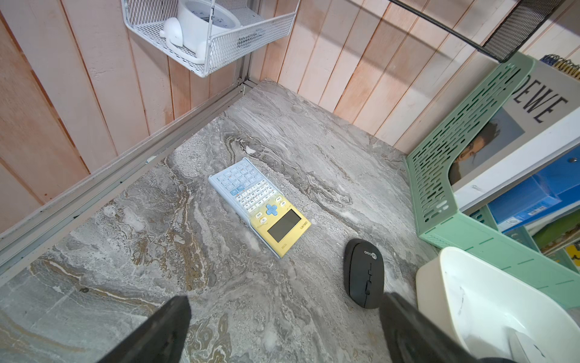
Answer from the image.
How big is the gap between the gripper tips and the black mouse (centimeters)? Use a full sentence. Measured at the fingertips, my distance to the black mouse is 23 cm.
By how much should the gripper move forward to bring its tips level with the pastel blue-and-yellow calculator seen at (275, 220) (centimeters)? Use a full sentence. The approach depth from the fingertips to the pastel blue-and-yellow calculator is about 19 cm.
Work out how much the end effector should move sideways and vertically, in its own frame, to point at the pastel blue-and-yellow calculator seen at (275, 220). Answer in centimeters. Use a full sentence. The sideways and vertical offset from the gripper's axis to the pastel blue-and-yellow calculator seen at (275, 220) is 2 cm to the left and 9 cm down.
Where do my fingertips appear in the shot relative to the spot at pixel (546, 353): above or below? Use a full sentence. The fingertips appear above the spot at pixel (546, 353) in the shot.
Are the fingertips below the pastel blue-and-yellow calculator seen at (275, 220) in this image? Yes.
